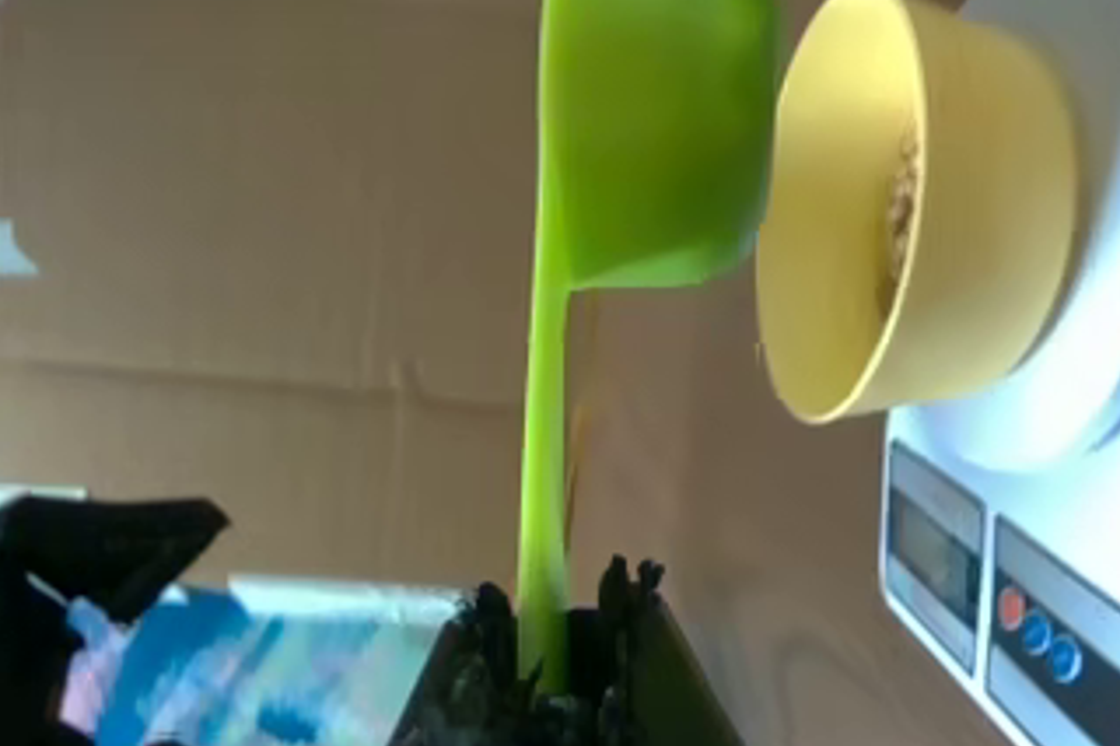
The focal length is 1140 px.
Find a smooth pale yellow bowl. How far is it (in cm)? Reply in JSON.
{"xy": [950, 75], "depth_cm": 25.9}
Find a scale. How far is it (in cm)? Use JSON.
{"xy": [1069, 478], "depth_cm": 28.7}
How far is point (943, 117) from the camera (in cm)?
25.3
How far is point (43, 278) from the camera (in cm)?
106.3
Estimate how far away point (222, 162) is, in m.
1.054
